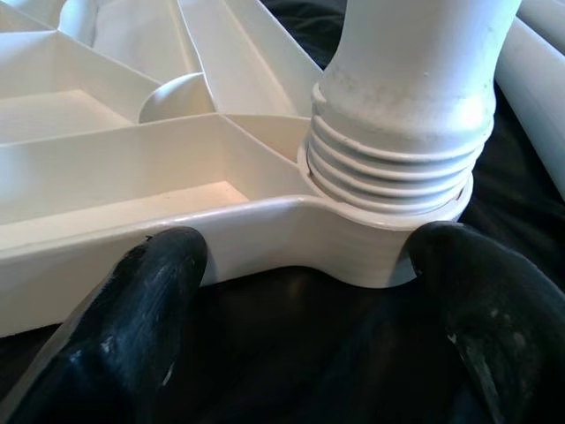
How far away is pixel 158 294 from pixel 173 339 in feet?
0.042

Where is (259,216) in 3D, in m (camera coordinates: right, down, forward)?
(-0.006, 0.003, 0.098)

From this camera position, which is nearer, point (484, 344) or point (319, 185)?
point (484, 344)

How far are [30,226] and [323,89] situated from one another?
11.6 cm

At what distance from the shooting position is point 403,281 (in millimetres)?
114

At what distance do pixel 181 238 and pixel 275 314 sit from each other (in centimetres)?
4.4

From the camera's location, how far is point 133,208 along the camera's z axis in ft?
0.459

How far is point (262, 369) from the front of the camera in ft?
0.324

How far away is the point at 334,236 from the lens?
0.101 metres

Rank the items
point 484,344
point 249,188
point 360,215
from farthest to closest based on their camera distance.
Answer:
point 249,188
point 360,215
point 484,344

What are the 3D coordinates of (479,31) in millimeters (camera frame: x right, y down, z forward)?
(41, -37, 75)

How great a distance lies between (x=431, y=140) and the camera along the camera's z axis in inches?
3.27

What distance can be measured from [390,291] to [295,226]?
0.041m

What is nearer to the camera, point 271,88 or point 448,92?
point 448,92

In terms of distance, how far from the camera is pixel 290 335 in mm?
108

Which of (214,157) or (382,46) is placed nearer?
(382,46)

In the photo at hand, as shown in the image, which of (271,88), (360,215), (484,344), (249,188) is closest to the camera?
(484,344)

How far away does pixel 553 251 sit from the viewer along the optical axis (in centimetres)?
13.4

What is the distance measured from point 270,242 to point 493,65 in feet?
0.234

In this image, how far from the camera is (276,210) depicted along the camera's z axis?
0.097 m

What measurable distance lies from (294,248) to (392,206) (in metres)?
0.032

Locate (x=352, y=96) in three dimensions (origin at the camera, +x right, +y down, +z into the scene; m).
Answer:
(0.017, -0.027, 0.088)

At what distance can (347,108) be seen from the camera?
0.089m
